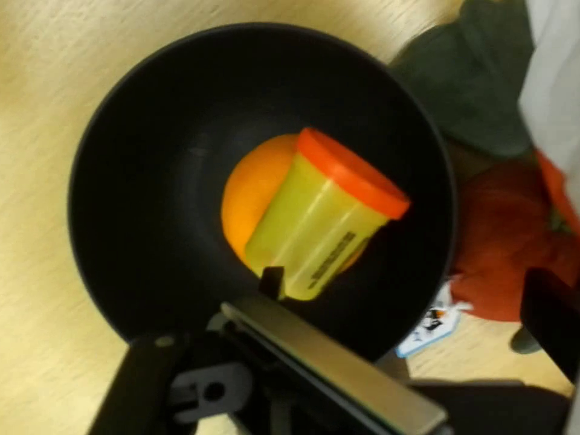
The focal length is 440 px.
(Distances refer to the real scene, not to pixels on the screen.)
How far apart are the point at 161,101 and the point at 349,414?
6.72 inches

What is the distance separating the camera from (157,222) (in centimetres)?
24.2

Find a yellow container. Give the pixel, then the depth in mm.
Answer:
(319,224), 174 mm

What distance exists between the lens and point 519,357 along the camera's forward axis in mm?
289

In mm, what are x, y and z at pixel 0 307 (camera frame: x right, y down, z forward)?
(-186, 59, 301)

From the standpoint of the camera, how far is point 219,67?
20.0 cm

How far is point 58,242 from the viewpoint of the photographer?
0.284 metres

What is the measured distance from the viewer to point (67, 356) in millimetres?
310

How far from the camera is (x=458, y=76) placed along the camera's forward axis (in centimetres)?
21.8

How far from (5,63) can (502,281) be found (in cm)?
28.0

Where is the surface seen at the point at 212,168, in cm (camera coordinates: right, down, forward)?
(-4.2, -2.7, 25.1)

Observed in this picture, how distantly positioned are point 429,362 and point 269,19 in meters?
0.237

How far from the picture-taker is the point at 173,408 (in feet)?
0.267

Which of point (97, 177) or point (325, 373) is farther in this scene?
point (97, 177)

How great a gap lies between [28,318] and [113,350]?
5.7 cm

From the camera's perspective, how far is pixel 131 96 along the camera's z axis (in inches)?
7.45

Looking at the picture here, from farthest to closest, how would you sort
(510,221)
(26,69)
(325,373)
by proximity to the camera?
(26,69), (510,221), (325,373)

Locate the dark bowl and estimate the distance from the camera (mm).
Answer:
(150, 182), 233 mm
